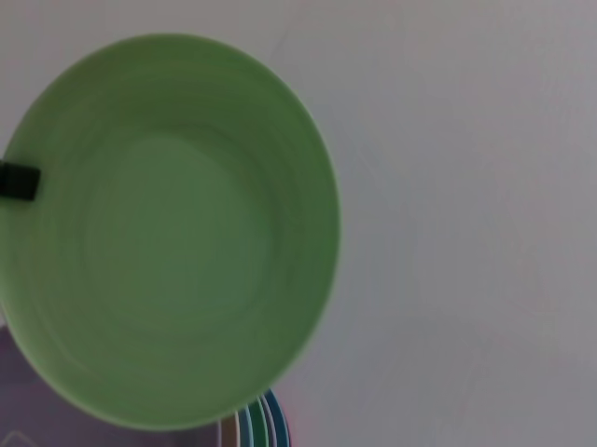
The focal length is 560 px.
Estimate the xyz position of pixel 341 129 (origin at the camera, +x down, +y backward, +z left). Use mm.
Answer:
(-101, -599, -39)

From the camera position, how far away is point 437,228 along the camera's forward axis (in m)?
0.559

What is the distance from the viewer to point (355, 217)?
1.885 ft

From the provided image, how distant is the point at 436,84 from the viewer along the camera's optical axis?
59.5 cm

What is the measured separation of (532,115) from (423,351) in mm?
262

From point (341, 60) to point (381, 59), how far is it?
43mm

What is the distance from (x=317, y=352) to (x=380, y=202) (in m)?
0.163

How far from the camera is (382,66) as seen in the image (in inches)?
23.87

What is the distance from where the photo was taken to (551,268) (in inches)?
20.84

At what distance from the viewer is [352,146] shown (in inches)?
23.38

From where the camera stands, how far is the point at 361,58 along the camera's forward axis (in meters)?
0.611

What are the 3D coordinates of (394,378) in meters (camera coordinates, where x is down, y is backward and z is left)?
(0.144, -0.529, -0.083)

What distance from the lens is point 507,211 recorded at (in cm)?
55.2

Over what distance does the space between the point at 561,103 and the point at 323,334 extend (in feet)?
1.088

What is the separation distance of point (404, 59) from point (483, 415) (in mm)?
364

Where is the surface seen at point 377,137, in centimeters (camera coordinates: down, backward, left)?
(-9.2, -59.2, -7.6)

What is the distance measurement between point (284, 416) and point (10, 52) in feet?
1.504

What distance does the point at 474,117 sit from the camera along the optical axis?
0.582 metres
